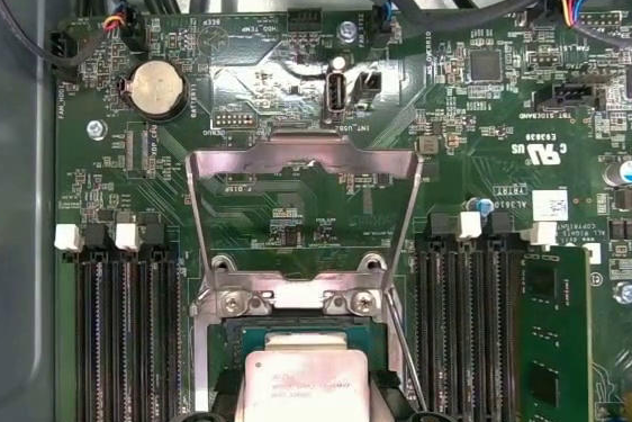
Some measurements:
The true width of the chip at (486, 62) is one centimetre.
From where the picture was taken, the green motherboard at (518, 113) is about seventeen centimetres away.
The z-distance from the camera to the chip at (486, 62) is seventeen centimetres.
